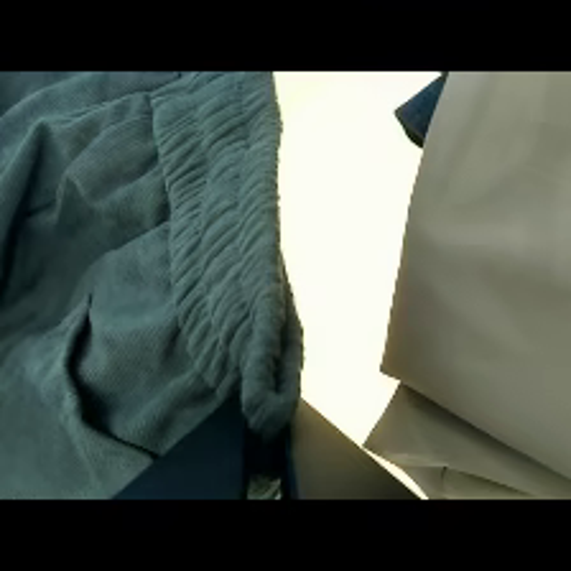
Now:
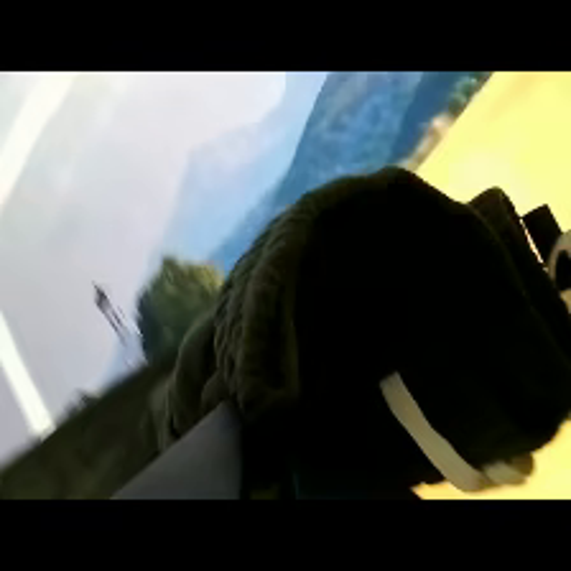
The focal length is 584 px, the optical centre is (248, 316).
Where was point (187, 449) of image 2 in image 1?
on the gripper
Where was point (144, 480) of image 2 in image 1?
on the gripper
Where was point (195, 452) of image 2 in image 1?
on the gripper
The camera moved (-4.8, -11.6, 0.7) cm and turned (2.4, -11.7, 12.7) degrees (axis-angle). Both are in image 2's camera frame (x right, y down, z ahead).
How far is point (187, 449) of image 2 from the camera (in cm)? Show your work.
In image 1: it moves with the camera, so can't triangulate
Estimated depth: about 12.0 cm
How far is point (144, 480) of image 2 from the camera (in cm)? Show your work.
In image 1: it moves with the camera, so can't triangulate
Estimated depth: about 10.8 cm
